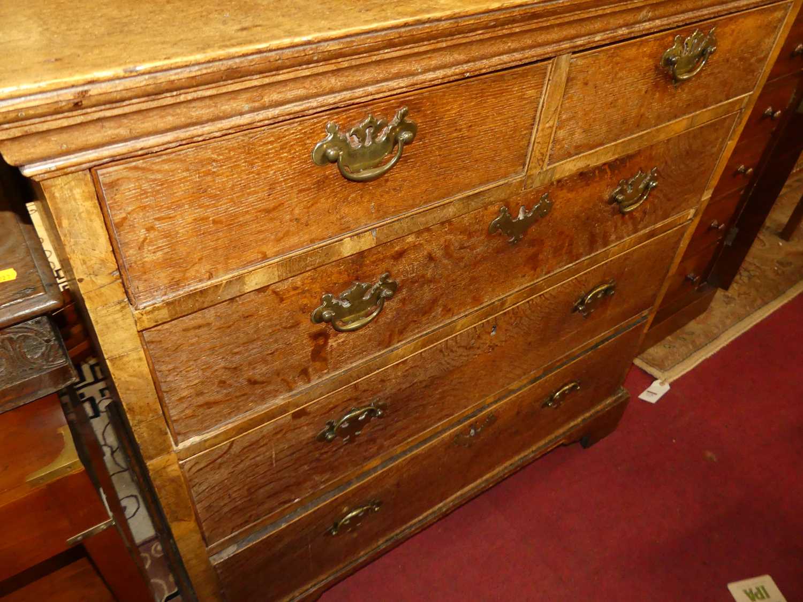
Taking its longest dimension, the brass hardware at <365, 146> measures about 4.2 inches.
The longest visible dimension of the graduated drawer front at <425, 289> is 29.3 inches.
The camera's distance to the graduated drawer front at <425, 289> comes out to 42.7 inches.
